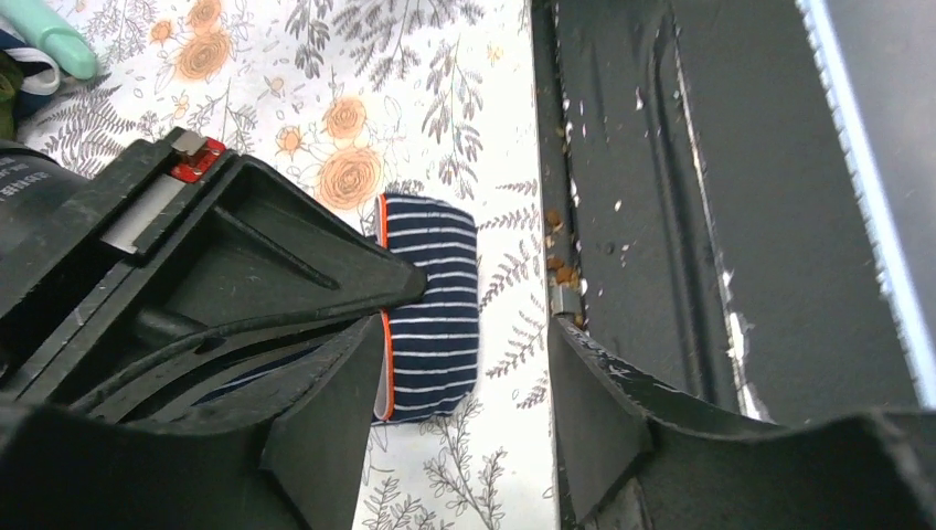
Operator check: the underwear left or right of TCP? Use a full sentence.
To grasp the underwear, the jaws have to slide left.
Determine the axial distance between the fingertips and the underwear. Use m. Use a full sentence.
The remaining forward travel before the fingers are even with the underwear is 0.033 metres.
